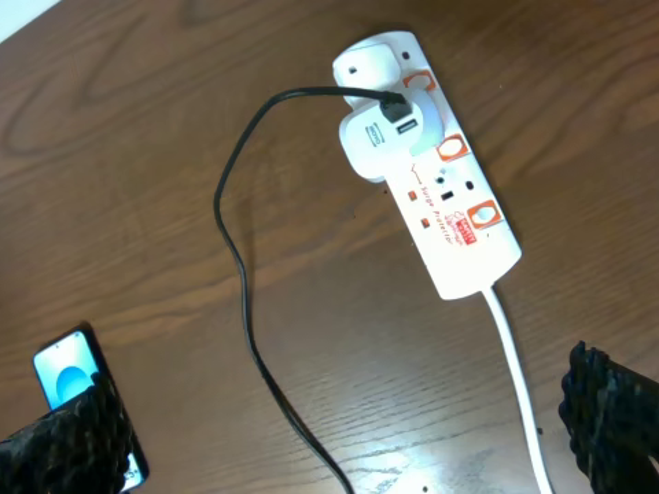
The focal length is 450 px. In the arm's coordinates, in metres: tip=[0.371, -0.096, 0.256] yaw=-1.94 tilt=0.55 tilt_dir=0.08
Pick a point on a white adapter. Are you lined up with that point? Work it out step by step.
White adapter: pixel (407, 148)
Going straight down, the gripper lands at: (415, 309)
Gap right in the picture ~ -0.001 m
Gap up in the picture ~ 0.110 m
Picture right, in the arm's axes = (cos(yaw), sin(yaw)) = (cos(-1.94), sin(-1.94)) = (-0.361, -0.933)
Picture up, in the arm's axes = (-sin(yaw), cos(yaw)) = (0.933, -0.361)
Move = gap right * picture right + gap up * picture up = -0.001 * (-0.361, -0.933) + 0.110 * (0.933, -0.361) = (0.103, -0.039) m
Goal = tip + move = (0.371, -0.096) + (0.103, -0.039) = (0.474, -0.135) m
Length of the move = sqrt(0.103**2 + (-0.039)**2) = 0.110 m
Lined up (within 0.02 m)? 0.110 >= 0.02, so no
